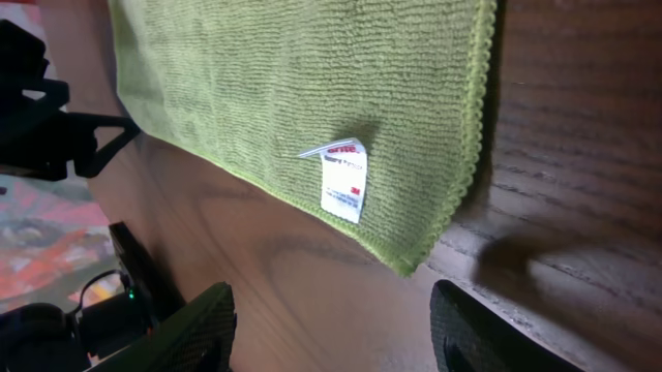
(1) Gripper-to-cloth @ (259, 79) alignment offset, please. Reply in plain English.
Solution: 3.1 cm left and 5.2 cm up in the gripper's own frame.
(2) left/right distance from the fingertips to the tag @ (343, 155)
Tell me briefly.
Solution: 0.6 cm right.
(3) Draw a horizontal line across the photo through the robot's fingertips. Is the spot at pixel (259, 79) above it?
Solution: Yes.
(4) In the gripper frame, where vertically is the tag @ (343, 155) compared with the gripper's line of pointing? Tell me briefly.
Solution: Approximately 3.1 cm up.
